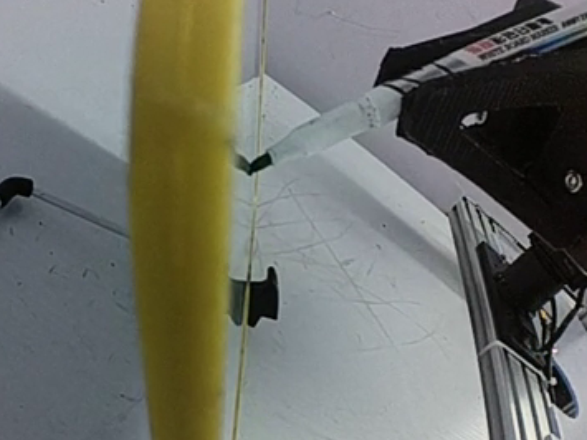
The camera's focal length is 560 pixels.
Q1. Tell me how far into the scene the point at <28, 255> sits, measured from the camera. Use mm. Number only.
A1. 264

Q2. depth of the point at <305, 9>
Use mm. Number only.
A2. 689

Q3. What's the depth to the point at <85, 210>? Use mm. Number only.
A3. 315

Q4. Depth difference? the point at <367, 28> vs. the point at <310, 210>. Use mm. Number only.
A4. 184

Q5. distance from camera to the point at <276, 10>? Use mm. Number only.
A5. 696

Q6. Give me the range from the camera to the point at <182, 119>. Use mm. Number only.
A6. 35

